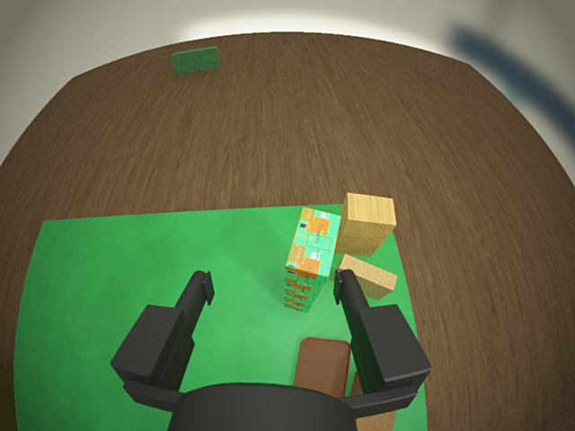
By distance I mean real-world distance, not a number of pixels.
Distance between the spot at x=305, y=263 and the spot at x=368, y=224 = 20.1 centimetres
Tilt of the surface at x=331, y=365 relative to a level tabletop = 0°
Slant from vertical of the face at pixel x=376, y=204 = 90°
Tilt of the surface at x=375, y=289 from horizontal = 90°
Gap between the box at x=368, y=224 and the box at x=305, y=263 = 6.8 centimetres
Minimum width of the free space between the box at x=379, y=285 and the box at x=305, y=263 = 3.2 centimetres
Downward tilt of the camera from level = 58°
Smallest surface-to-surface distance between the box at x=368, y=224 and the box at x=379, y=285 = 3.5 centimetres
